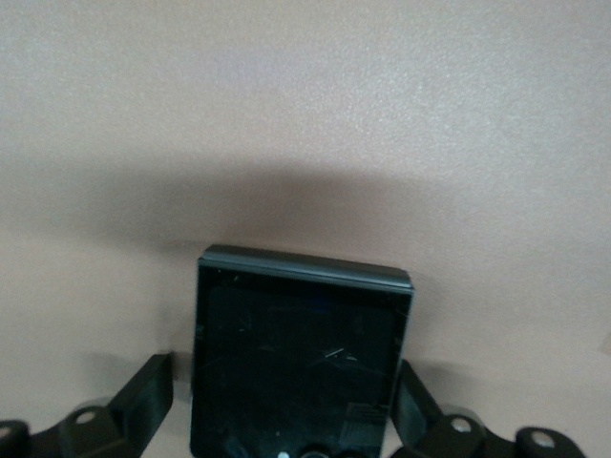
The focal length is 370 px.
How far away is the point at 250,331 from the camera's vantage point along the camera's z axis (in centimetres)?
12.7

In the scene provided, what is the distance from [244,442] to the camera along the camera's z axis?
0.450ft

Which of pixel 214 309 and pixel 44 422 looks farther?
pixel 44 422

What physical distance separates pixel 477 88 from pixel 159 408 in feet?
0.53

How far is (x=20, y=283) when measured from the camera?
0.14m

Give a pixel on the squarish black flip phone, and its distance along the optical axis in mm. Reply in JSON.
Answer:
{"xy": [297, 355], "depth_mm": 128}

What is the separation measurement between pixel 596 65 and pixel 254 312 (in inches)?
5.39

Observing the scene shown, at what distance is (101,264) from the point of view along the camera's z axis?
0.14 m

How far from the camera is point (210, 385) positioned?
0.13 m

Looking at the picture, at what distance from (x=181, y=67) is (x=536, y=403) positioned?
0.18 meters

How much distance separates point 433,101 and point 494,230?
0.162 feet

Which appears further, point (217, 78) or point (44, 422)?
point (44, 422)

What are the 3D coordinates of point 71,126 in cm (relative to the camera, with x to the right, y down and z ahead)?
(-8.5, -3.7, 13.2)

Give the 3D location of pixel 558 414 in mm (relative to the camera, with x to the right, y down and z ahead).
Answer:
(96, 71, 140)

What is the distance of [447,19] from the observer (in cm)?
11.8

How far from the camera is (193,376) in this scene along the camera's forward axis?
13.3cm

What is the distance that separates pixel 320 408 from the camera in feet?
0.43
